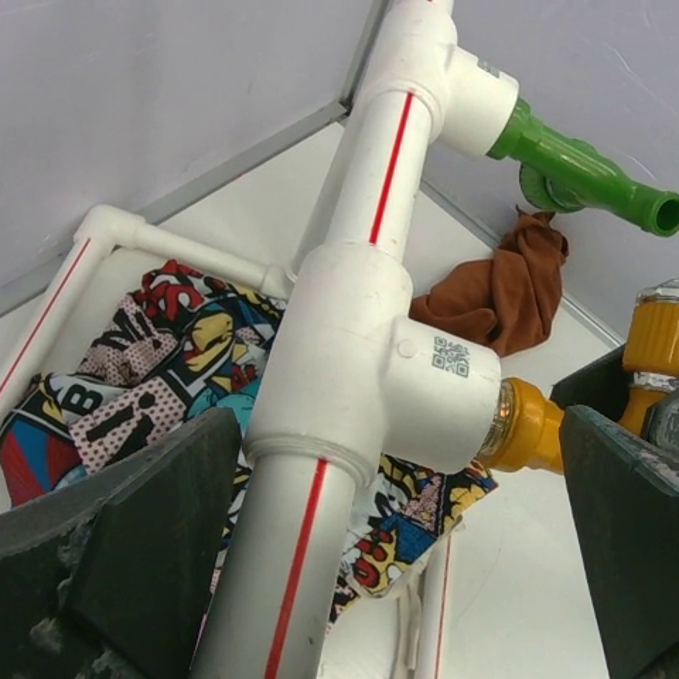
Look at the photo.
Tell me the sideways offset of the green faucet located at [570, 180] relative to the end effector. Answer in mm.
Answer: Right by 74 millimetres.
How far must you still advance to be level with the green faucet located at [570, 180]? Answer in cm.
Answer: About 14.3 centimetres.
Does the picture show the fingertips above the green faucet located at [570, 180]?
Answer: No.
